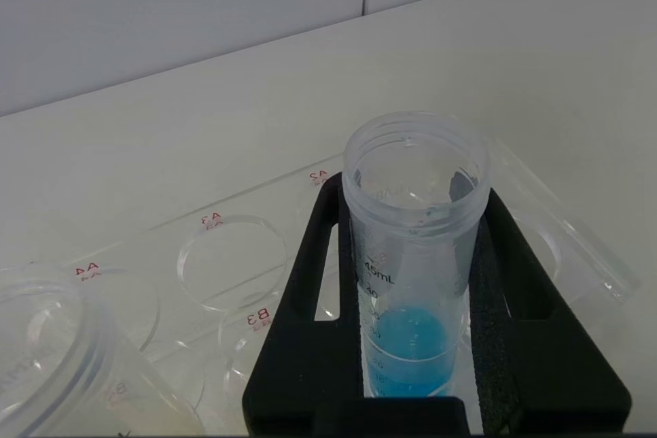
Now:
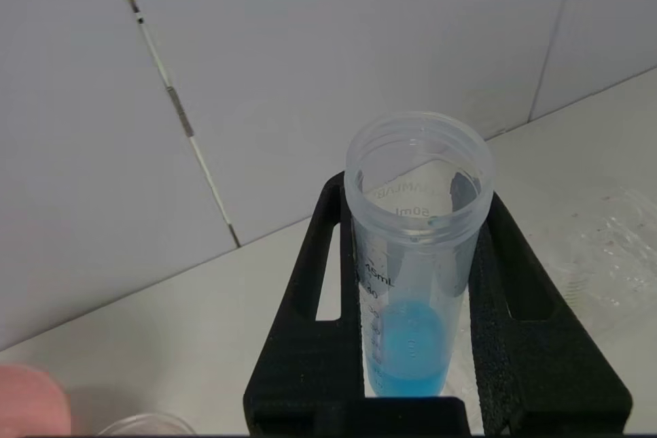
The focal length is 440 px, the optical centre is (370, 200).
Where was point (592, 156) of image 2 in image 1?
[477, 82]
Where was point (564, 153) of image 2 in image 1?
[430, 73]
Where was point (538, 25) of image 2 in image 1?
out of view
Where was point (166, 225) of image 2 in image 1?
out of view
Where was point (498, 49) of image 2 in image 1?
out of view
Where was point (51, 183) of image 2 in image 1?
out of view
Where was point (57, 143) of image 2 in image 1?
out of view
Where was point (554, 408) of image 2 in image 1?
on the gripper
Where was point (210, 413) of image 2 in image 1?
out of view
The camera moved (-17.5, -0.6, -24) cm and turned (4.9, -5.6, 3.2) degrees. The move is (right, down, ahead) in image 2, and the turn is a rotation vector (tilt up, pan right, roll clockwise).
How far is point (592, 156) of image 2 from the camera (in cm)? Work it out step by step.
In image 1: (477, 82)
Lens distortion: small
With the camera's turn undone = (477, 82) rotated by (-4.9, 5.6, -3.2) degrees = (515, 112)
Parallax in x = 515 - 592 = -77 px
Pixels from centre = 515 - 370 = 145 px
Depth = (focal length * move right - pixels from centre * move ahead) / parallax = (440 * (-17.5) - 145 * (-24)) / (-77) = (-7700 - (-3480)) / (-77) = -4220 / (-77) = 54.8 cm
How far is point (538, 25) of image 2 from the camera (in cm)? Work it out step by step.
In image 1: out of view, so can't triangulate
Estimated depth: about 46.8 cm
